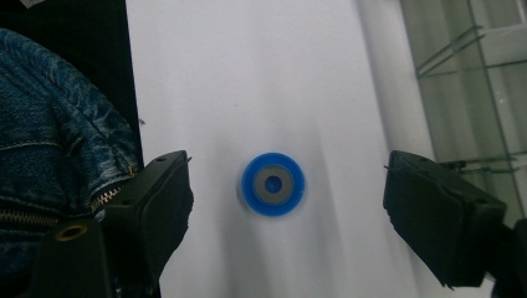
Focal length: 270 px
<question>In the picture, would the denim jacket at (68, 150) be moved right or left to get to the small blue round plastic spool at (271, 162)?</question>
<answer>right</answer>
<question>Is the small blue round plastic spool at (271, 162) wider than 70 millimetres across? (yes/no)</question>
<answer>no</answer>
